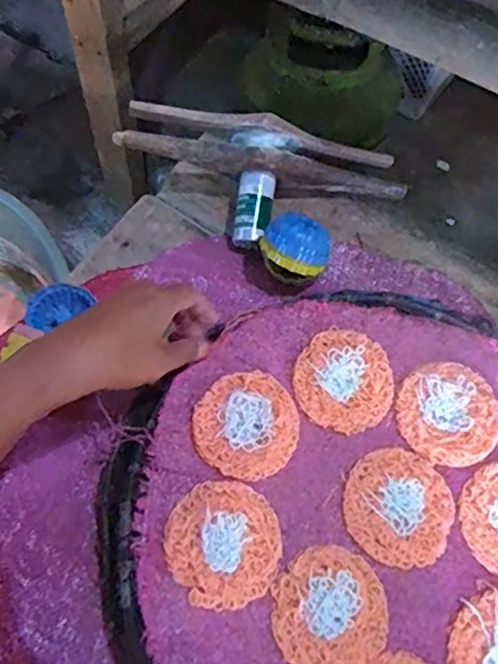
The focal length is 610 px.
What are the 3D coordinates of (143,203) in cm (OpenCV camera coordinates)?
(-10.9, -13.4, 61.7)

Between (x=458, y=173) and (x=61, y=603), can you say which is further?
(x=458, y=173)

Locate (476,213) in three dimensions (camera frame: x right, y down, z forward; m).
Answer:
(0.395, -0.211, 1.061)

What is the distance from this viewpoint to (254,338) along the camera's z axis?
504 mm

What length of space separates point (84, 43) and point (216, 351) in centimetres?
45.4

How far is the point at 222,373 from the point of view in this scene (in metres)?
0.491

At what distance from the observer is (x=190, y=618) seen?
0.426 m

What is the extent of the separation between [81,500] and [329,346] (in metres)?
0.229

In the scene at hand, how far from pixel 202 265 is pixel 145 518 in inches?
9.28

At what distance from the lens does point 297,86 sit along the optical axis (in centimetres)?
90.8

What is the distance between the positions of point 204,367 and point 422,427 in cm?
17.7

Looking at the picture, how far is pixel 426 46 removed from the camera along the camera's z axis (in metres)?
0.719

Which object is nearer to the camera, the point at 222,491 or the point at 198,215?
the point at 222,491

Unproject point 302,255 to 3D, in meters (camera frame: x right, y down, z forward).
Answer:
(0.046, -0.068, 0.526)

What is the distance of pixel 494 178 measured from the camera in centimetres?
110.3

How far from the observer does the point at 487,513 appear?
477mm

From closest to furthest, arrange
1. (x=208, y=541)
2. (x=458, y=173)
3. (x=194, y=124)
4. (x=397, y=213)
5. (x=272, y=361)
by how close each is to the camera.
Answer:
(x=208, y=541) < (x=272, y=361) < (x=194, y=124) < (x=397, y=213) < (x=458, y=173)

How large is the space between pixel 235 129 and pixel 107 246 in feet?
0.559

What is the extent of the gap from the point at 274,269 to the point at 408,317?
0.127 meters

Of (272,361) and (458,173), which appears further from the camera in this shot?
(458,173)

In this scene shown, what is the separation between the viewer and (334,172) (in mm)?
600

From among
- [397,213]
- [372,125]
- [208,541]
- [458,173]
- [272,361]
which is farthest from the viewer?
[458,173]

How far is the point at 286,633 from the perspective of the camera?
430mm
